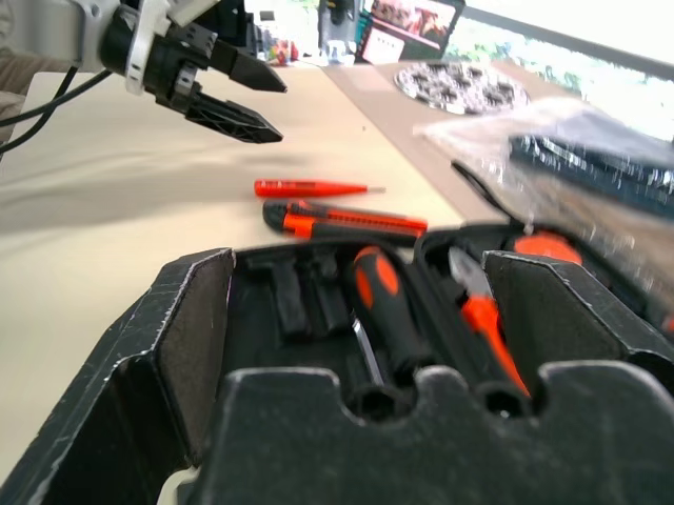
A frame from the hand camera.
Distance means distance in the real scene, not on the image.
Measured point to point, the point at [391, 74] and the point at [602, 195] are 15.6 in apart.
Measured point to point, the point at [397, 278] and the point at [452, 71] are 21.2 in apart.
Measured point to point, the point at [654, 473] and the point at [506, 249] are 10.9 in apart.
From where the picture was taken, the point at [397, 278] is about 10.5 in away.
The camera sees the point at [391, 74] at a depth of 26.1 in.
